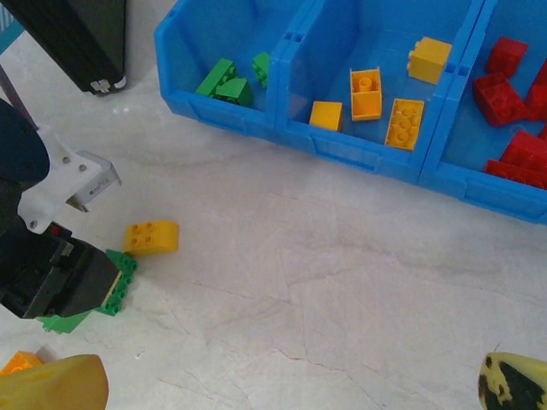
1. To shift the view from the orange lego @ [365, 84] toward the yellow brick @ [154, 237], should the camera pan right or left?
Left.
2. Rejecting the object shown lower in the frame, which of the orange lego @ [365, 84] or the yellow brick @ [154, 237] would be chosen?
The orange lego.
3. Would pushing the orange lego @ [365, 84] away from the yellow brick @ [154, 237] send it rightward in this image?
Yes.
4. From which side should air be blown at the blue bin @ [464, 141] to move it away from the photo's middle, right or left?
Left.
